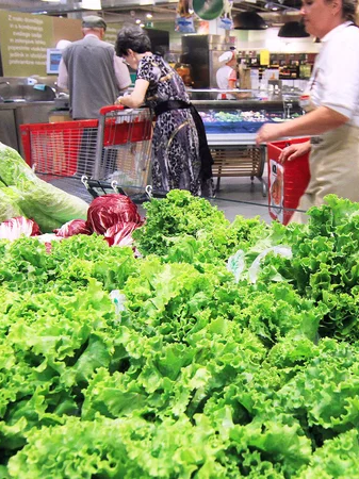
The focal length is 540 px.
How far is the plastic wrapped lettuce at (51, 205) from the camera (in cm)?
260.0
